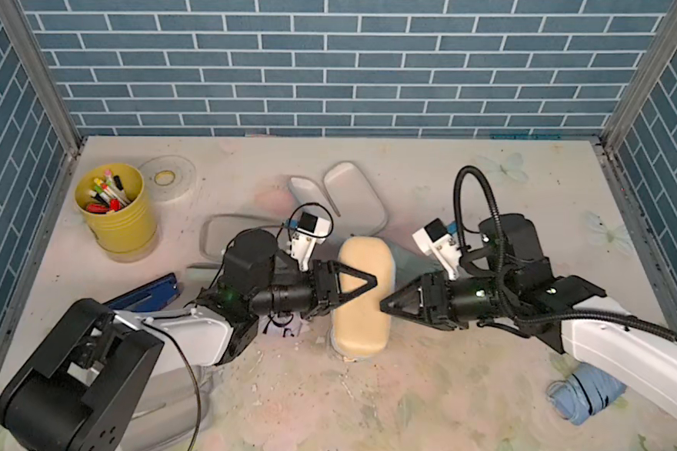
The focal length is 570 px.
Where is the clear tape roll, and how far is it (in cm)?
(167, 178), 116.5 cm
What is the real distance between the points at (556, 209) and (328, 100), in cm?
51.5
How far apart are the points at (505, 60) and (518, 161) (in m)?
0.225
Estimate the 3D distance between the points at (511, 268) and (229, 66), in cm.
70.0
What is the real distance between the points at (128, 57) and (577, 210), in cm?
93.8
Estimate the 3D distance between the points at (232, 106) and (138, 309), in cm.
47.1
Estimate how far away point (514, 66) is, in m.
1.134
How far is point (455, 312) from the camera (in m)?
0.734
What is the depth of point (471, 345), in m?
0.948
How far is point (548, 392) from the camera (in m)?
0.888
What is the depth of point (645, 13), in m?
1.040
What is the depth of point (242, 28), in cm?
105.9
